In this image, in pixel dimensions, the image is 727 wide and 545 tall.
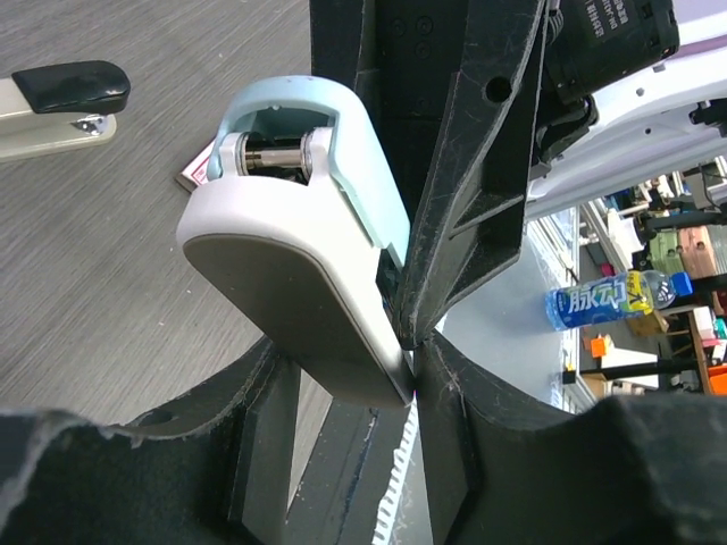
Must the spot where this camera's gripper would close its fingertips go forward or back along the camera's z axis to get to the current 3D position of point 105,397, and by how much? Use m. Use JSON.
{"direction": "forward", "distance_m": 0.141}

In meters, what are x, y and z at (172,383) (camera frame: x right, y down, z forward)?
(-0.141, 0.079, 0.325)

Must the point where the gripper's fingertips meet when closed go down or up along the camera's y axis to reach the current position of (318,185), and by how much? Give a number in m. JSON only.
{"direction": "up", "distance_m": 0.034}

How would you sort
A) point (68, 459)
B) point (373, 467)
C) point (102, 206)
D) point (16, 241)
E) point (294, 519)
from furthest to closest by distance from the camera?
point (373, 467) → point (102, 206) → point (16, 241) → point (294, 519) → point (68, 459)

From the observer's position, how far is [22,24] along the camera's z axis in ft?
1.030

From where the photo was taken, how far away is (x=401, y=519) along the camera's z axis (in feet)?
0.268

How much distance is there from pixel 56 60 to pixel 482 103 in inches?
13.39

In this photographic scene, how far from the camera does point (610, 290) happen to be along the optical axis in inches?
32.23

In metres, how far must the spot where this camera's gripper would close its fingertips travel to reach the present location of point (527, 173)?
0.084

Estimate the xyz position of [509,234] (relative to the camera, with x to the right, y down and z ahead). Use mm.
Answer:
(56, -16, 173)

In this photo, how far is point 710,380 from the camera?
2.289m

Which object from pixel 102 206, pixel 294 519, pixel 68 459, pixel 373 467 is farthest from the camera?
pixel 373 467

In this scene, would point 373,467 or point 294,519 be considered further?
point 373,467

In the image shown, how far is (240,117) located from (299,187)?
0.078 feet

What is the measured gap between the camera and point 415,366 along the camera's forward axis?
100 mm

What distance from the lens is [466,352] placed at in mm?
641

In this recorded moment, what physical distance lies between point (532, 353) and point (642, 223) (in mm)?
846

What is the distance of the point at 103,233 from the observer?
31.7cm

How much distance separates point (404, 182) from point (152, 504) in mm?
164

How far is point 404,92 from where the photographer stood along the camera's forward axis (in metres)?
0.169

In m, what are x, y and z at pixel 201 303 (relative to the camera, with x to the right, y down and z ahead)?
(-0.131, 0.023, 0.359)

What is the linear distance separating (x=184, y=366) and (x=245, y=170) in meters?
0.290

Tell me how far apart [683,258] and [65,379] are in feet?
14.060

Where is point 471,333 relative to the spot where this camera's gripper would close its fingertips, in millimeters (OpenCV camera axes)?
(164, 69, 518)

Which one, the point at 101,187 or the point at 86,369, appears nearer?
the point at 86,369

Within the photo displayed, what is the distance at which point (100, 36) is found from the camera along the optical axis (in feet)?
1.163

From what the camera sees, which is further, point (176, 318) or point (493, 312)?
point (493, 312)
